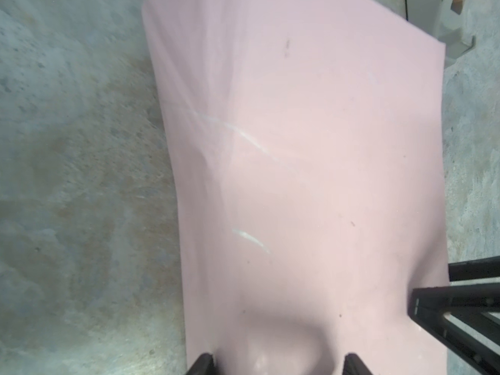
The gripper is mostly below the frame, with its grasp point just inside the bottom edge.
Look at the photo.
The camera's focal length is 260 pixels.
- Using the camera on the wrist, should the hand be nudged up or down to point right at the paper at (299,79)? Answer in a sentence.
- To line up on the paper at (299,79), the camera view shows the gripper should go up.
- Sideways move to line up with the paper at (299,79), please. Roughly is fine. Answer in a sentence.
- The arm's lateral step to align the jaws with the paper at (299,79) is 7 mm to the right.
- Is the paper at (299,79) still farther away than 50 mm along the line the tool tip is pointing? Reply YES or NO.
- NO
